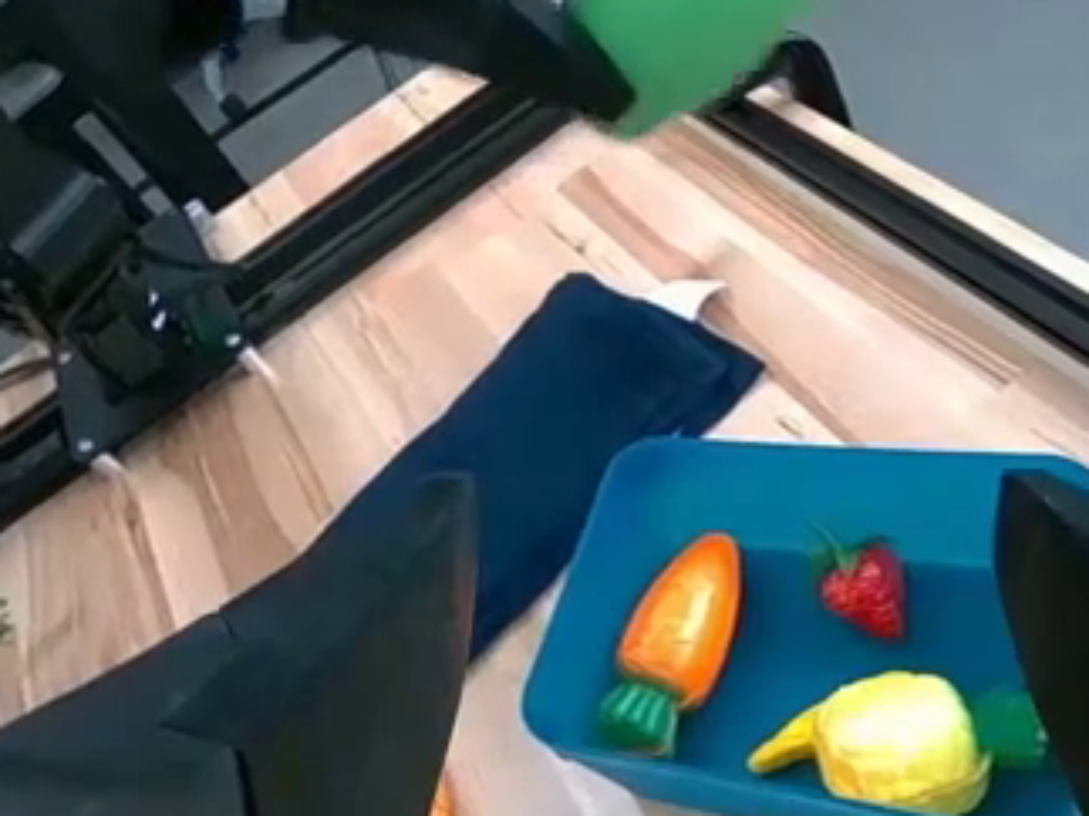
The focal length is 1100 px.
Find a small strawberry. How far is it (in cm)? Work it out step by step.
Pixel: (861, 568)
Endpoints: (819, 586), (903, 579)
Size in pixels = sqrt((903 - 819)^2 + (586 - 579)^2) = 84 px
True size: about 3.1 cm
Depth = focal length * true size / size in pixels = 1100 * 3.1 / 84 = 40.6 cm
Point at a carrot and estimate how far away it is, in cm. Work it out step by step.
Pixel: (672, 649)
Endpoints: (630, 621), (721, 666)
Size in pixels = sqrt((721 - 630)^2 + (666 - 621)^2) = 102 px
True size: about 3.8 cm
Depth = focal length * true size / size in pixels = 1100 * 3.8 / 102 = 41.0 cm
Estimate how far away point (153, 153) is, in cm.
103.7
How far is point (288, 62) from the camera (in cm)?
300.3
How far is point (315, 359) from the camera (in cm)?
67.1
